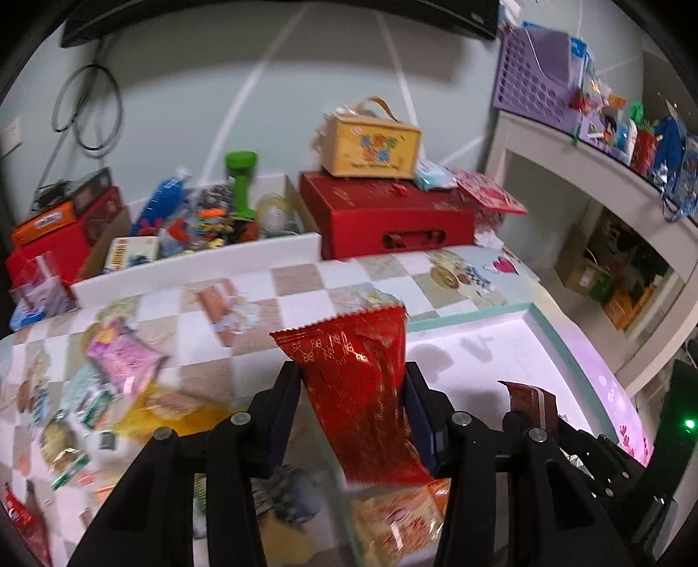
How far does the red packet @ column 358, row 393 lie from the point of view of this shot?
approx. 11.1 cm

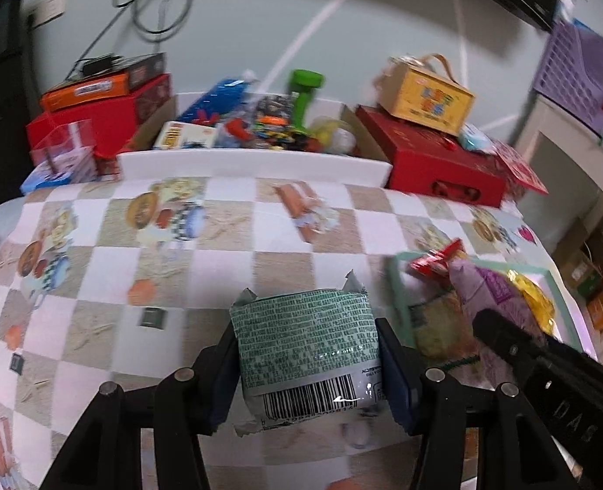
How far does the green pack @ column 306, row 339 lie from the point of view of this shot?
approx. 9.4 cm

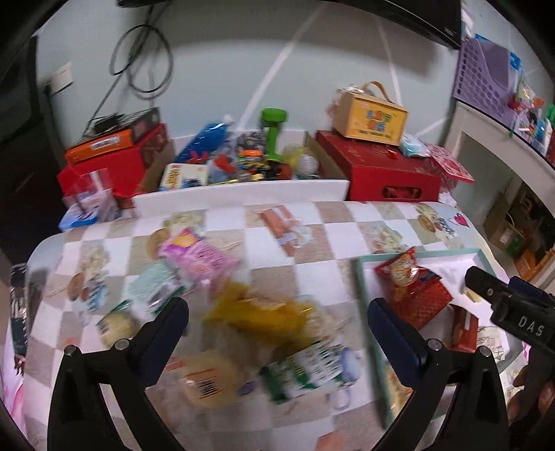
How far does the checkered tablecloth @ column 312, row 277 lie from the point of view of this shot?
approx. 27.7 cm

